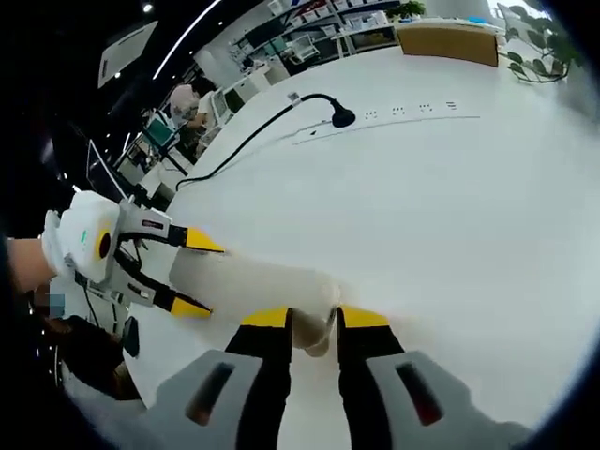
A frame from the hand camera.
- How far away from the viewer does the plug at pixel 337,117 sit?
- approx. 27.0 cm
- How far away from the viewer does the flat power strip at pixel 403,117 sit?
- approx. 21.7 cm
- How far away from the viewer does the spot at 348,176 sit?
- approx. 20.7 cm
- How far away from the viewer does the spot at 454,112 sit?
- approx. 18.0 cm
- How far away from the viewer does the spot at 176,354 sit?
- approx. 18.4 cm
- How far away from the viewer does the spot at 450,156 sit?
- approx. 15.7 cm
